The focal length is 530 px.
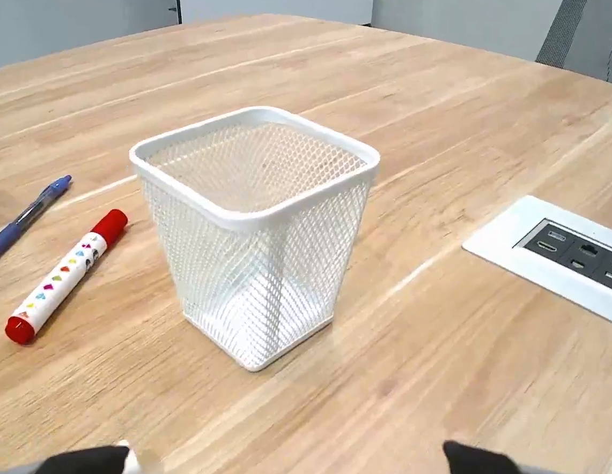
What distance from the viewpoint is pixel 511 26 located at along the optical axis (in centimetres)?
249.6

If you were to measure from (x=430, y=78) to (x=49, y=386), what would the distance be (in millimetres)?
651

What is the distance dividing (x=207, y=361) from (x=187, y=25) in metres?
0.881

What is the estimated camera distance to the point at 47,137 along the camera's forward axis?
1.817 ft

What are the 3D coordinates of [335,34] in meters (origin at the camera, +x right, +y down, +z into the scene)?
(0.053, -0.365, 0.960)

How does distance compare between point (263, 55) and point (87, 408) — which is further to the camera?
point (263, 55)

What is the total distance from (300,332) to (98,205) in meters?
0.237

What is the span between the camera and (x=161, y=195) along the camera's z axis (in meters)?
0.248

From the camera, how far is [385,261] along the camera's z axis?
0.379 m

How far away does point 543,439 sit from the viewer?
0.829ft

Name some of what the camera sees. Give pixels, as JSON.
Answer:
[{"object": "white mesh pen holder", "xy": [256, 234]}]

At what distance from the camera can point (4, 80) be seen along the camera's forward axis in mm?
737

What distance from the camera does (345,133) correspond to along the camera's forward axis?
577mm

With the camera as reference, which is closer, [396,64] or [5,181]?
[5,181]

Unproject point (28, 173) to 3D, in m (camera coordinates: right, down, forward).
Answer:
(-0.264, -0.066, 0.485)

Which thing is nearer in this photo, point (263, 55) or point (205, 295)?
point (205, 295)

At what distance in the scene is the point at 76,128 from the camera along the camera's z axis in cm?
57.5

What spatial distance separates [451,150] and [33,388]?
0.443 m
